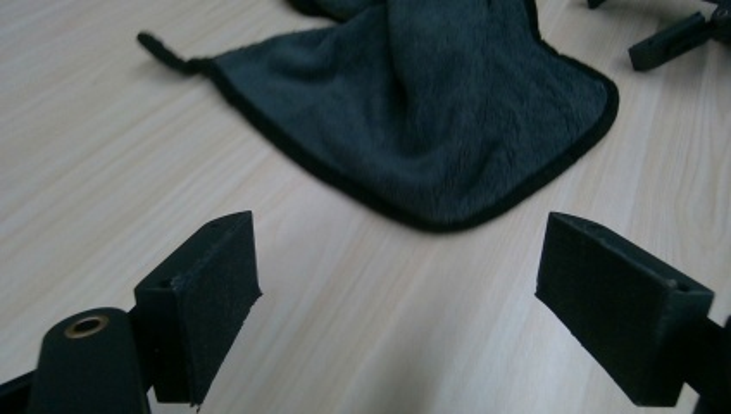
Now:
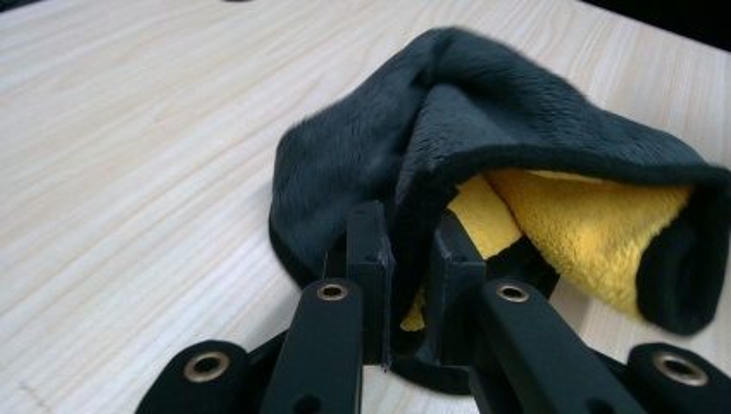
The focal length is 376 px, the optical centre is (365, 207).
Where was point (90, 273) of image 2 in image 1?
[27, 225]
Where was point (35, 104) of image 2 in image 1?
out of view
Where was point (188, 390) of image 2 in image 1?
on the gripper
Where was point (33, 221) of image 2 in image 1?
out of view
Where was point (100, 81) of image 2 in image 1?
[40, 52]
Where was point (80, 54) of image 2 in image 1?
[19, 26]
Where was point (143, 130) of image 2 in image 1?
[81, 95]
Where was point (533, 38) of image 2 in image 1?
out of view
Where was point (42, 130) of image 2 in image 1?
out of view
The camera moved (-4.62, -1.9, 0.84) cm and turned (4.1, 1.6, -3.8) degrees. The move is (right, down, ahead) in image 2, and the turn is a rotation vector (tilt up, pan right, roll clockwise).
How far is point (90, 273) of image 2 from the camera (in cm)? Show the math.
In image 1: (27, 225)
Lens distortion: small
Corrected for the turn = (27, 225) rotated by (-4.1, -1.6, 3.8) degrees = (5, 229)
Shift in x = 5 - 90 = -85 px
Pixels from centre = 5 - 365 = -360 px
Depth = (focal length · move right - pixels from centre · move ahead) / shift = (376 · (-4.62) - (-360) · 0.84) / (-85) = (-1737.12 - (-302.4)) / (-85) = -1434.72 / (-85) = 16.9 cm
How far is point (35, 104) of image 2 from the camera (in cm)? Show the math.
In image 1: out of view, so can't triangulate
Estimated depth ≈ 22.9 cm
